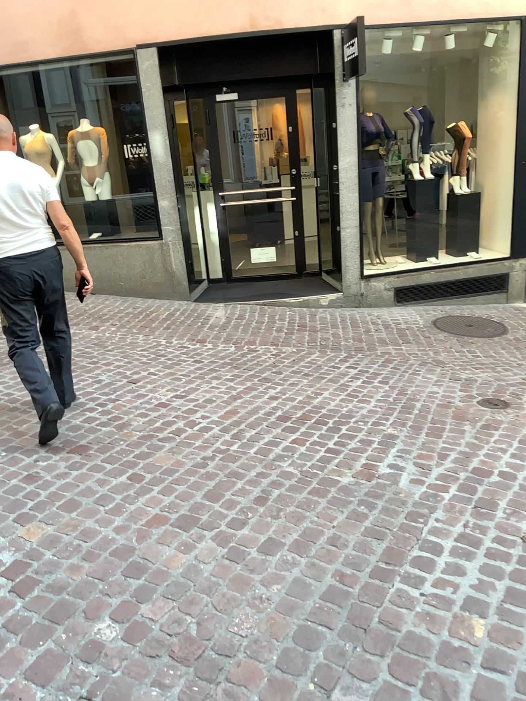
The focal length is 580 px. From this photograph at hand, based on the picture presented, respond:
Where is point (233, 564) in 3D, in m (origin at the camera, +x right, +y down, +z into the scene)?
(-0.12, 0.81, 2.18)

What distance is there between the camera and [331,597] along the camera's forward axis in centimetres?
201

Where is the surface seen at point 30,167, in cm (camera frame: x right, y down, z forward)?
(-121, -94, 302)

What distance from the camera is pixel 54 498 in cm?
260

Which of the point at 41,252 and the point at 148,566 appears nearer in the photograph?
the point at 148,566

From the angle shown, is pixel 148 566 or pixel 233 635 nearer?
pixel 233 635

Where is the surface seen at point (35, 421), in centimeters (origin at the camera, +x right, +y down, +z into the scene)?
(-130, 42, 332)

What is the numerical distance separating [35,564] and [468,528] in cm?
171

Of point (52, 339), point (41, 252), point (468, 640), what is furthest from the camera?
point (52, 339)

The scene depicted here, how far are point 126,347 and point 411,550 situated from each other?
317 cm

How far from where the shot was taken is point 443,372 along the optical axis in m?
4.32

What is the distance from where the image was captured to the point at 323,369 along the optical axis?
171 inches

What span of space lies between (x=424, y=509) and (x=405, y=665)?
839mm

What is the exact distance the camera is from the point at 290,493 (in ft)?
8.66

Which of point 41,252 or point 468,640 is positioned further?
point 41,252

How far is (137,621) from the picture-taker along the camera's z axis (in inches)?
76.7

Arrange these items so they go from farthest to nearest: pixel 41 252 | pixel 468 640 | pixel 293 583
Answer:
pixel 41 252
pixel 293 583
pixel 468 640

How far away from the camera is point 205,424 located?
11.0 feet

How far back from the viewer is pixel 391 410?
359 centimetres

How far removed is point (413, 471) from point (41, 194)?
7.73ft

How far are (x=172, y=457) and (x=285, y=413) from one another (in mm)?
836

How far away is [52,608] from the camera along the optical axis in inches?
79.4

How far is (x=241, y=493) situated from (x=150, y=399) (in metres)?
1.27
